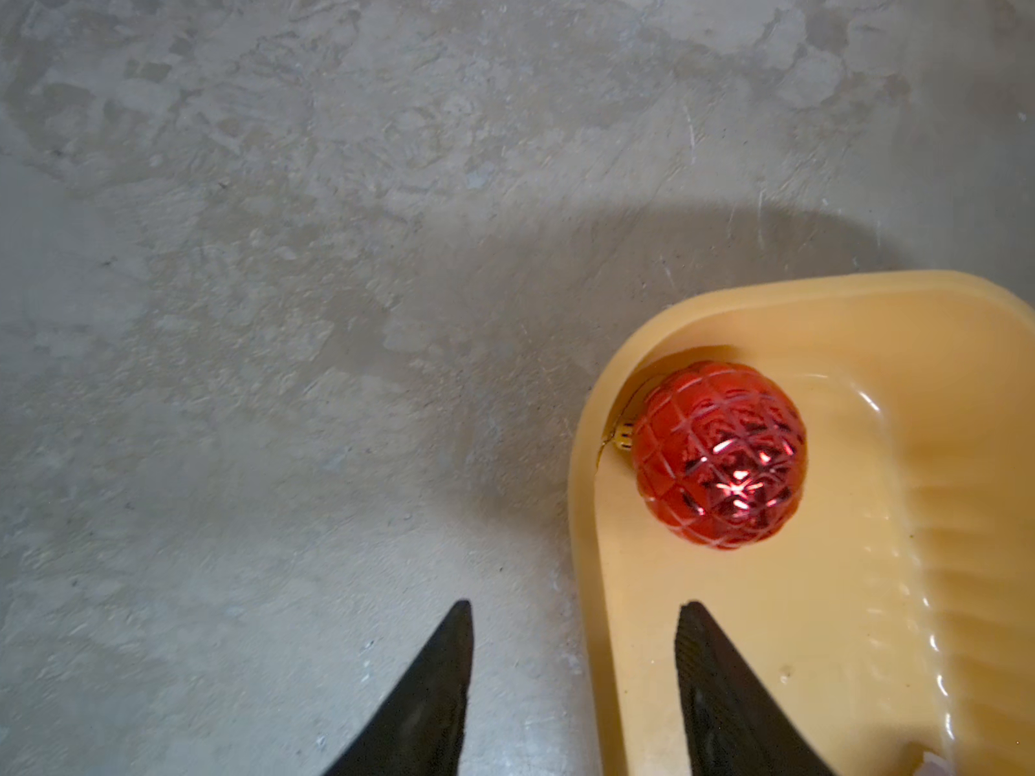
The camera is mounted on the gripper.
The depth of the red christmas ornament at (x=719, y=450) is 12.3 centimeters.
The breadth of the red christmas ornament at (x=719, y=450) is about 5.1 centimeters.
